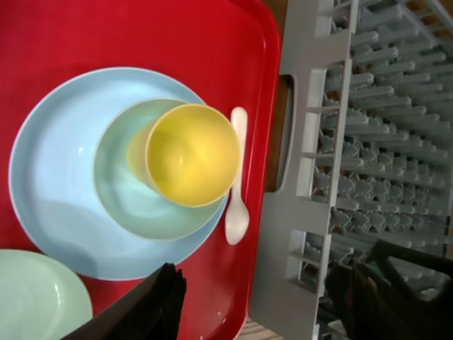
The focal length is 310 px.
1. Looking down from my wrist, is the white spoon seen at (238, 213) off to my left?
Yes
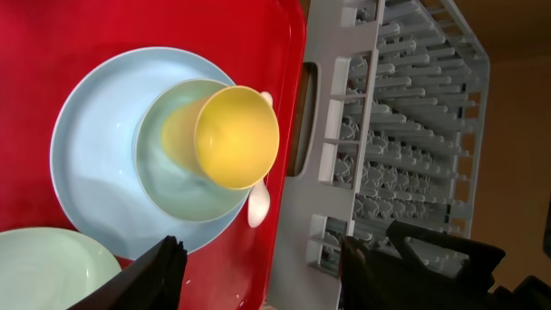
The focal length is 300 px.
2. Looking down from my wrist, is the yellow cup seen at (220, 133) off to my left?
Yes
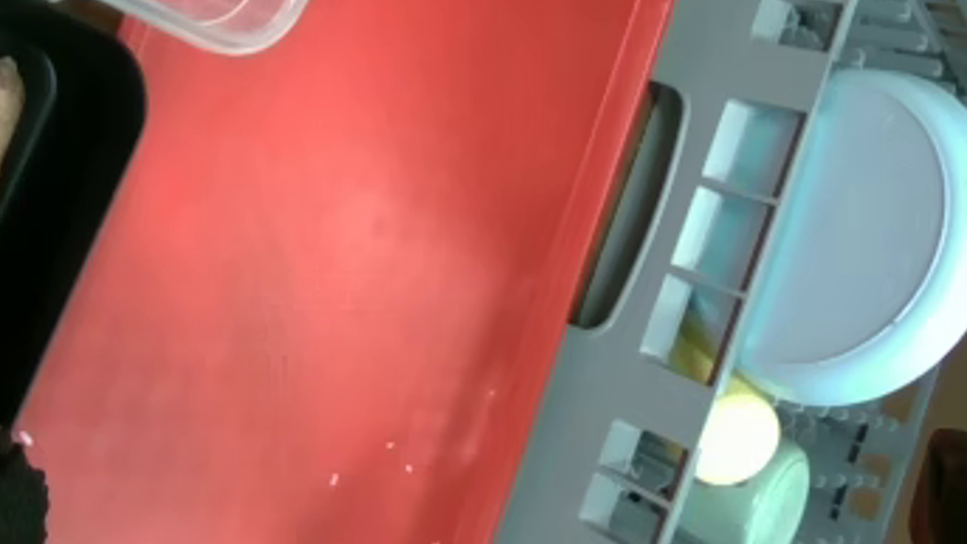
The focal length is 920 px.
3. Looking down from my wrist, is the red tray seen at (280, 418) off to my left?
Yes
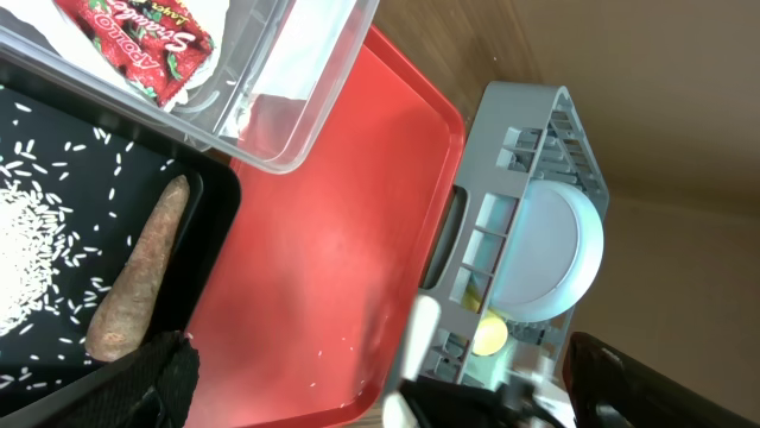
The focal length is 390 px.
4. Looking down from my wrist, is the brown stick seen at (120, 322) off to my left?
Yes
